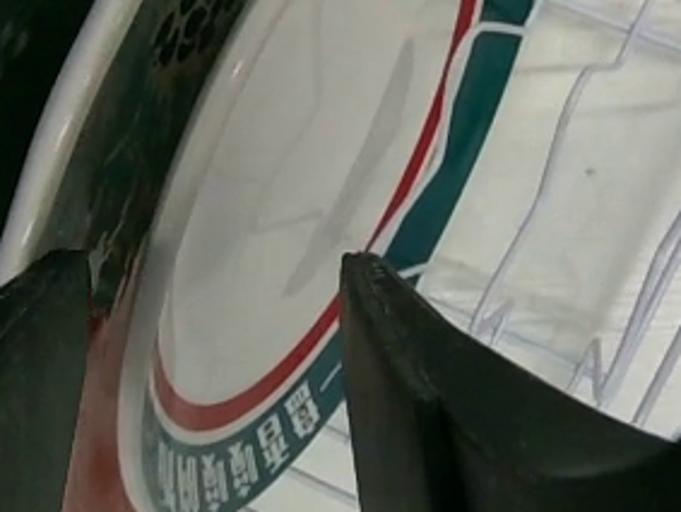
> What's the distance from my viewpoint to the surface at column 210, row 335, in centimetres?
Close to 23.9 cm.
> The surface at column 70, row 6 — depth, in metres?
The depth is 0.145 m.
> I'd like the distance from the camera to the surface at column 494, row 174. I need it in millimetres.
Roughly 339 mm.
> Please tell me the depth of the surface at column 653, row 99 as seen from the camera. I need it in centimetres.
Approximately 32.4 cm.
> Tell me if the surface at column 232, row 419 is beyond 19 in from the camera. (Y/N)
N
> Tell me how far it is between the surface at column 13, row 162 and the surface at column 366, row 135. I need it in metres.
Approximately 0.146 m.
